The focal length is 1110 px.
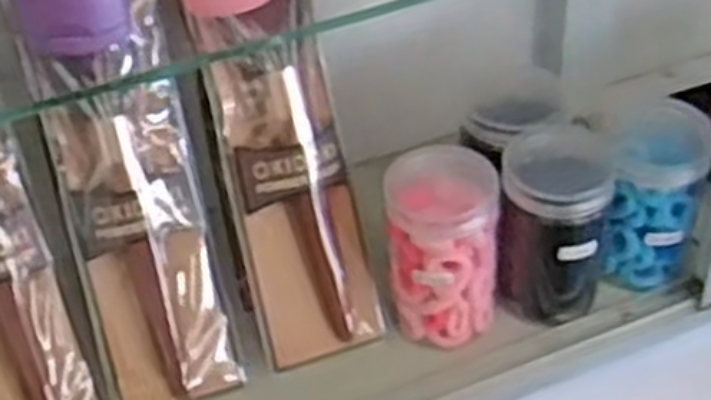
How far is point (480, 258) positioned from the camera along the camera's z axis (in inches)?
21.36

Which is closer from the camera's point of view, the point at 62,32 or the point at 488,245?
the point at 62,32

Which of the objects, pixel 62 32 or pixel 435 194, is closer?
pixel 62 32

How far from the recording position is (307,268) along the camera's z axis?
555 millimetres

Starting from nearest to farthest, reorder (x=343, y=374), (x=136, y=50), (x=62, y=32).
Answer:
1. (x=62, y=32)
2. (x=136, y=50)
3. (x=343, y=374)

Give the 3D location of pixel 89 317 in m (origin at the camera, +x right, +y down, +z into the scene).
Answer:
(-0.126, 0.056, 0.526)

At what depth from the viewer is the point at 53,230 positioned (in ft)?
1.68

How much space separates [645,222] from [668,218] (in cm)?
1.4

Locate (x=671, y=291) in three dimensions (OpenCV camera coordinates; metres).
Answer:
(0.168, 0.049, 0.591)

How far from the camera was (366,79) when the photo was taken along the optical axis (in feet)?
2.07

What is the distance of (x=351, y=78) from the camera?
0.63 metres

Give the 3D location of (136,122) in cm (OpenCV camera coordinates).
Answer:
(-10.0, -3.5, 50.7)

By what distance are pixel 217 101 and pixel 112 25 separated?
0.393 feet

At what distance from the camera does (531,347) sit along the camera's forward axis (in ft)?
1.93

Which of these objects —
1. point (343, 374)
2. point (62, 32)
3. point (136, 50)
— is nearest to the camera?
point (62, 32)

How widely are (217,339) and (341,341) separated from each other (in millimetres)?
64

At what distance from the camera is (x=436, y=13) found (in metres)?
0.64

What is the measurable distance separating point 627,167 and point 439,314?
0.12 m

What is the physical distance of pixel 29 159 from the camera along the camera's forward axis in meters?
0.50

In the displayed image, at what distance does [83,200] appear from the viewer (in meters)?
0.51

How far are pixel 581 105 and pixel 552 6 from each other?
0.242ft

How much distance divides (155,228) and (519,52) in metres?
0.26

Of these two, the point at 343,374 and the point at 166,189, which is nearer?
the point at 166,189
